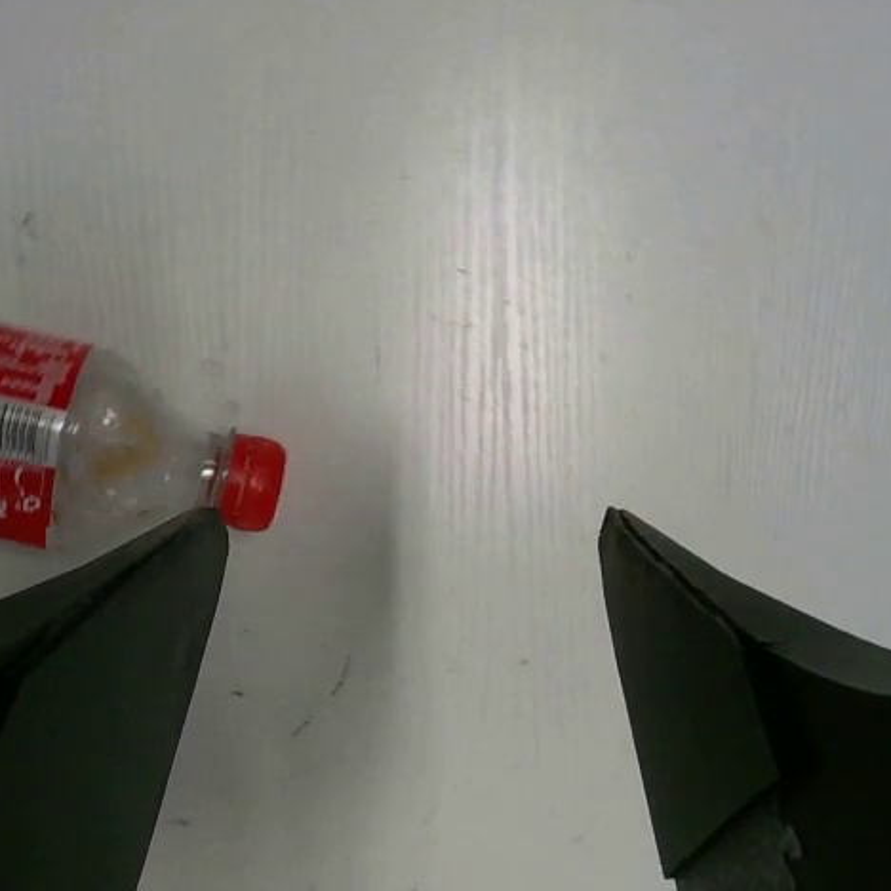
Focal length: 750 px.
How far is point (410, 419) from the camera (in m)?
0.262
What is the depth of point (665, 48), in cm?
26.1
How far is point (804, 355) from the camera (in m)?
0.279
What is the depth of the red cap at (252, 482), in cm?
23.4
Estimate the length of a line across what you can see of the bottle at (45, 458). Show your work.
True span ~ 5.9 cm
Edge pixels: (31, 545), (66, 338)
Span in the image = sqrt((66 - 31)**2 + (545 - 338)**2) = 210 px
